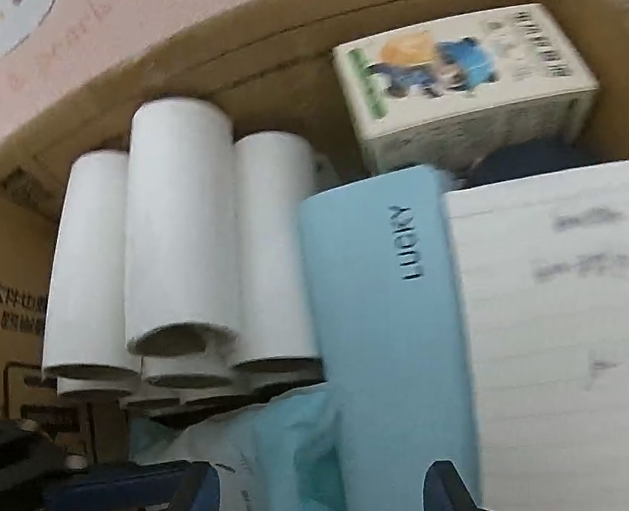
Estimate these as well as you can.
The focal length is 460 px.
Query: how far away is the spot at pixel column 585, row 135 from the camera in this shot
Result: Around 16 cm
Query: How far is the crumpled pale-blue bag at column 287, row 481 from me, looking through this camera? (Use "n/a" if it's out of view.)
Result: Around 16 cm
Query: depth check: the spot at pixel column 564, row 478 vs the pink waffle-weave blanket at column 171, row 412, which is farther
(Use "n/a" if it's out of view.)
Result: n/a
